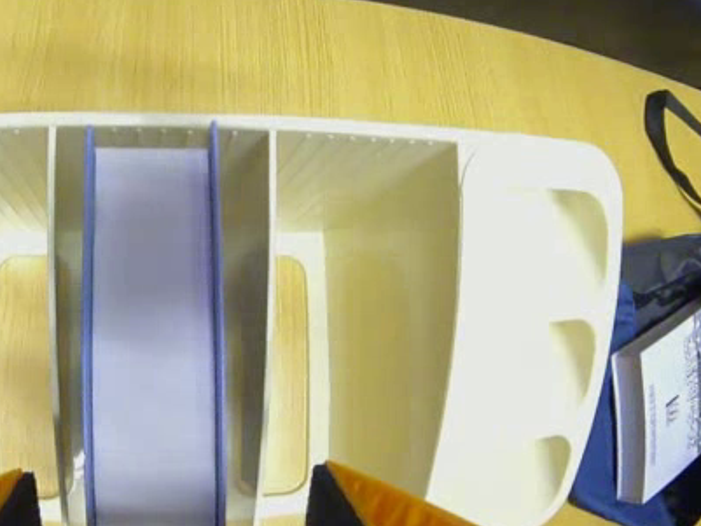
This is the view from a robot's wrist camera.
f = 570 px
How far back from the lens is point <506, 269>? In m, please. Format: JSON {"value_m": 0.246}
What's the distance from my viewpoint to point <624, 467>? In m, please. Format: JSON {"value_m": 0.442}
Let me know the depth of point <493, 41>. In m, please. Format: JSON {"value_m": 0.506}
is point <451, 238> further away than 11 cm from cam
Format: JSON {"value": true}
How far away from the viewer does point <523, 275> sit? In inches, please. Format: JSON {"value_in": 9.8}
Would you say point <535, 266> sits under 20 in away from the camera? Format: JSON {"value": true}
